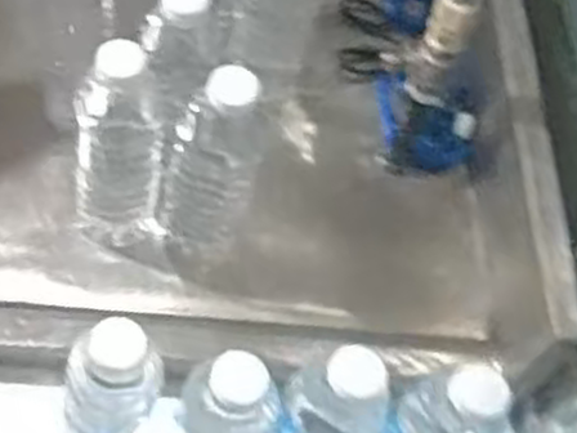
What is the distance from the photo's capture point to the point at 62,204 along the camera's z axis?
0.810 metres

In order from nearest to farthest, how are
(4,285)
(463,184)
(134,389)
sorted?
(134,389)
(4,285)
(463,184)

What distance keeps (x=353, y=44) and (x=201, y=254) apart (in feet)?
0.888

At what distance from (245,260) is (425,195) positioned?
0.168 metres

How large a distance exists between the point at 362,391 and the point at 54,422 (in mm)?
287

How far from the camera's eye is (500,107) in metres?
0.815

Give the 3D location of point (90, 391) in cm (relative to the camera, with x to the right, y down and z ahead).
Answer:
(-12.0, 10.7, 60.0)

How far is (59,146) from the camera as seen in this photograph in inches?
32.24

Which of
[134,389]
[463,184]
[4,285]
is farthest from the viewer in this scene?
[463,184]

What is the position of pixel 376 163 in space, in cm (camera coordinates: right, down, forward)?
(7.5, -4.7, 88.5)

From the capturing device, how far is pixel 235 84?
625 mm

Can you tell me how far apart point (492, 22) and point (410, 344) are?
25.6 cm

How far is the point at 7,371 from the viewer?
75.7 centimetres

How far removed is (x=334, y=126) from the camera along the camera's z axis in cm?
90.1

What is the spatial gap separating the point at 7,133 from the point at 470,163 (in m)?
0.399

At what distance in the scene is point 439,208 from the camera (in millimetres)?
860

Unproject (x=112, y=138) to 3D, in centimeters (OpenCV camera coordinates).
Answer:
(-12.2, -5.4, 68.2)

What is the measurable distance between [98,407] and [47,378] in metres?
0.177

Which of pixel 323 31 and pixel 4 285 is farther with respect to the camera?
pixel 323 31

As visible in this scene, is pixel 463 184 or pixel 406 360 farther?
pixel 463 184

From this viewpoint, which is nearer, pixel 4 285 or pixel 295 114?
pixel 4 285

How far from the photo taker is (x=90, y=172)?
28.13 inches

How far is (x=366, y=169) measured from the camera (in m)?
0.888
